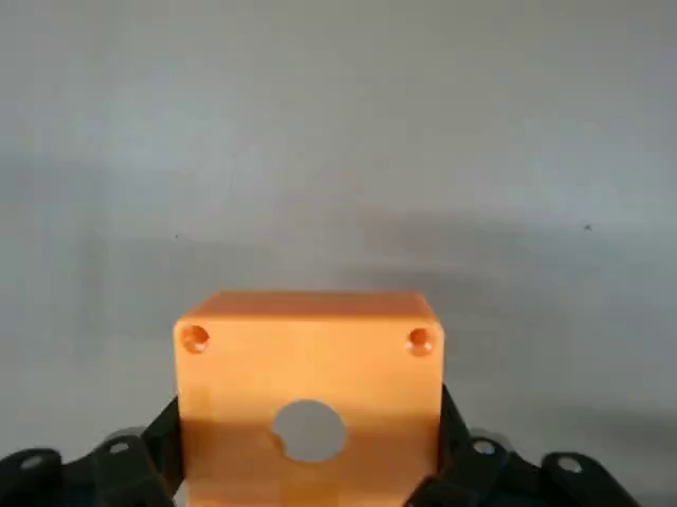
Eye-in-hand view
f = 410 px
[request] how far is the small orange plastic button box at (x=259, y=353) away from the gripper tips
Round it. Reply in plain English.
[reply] The Euclidean distance from the gripper fingertips to the small orange plastic button box at (x=259, y=353) is 5 cm.
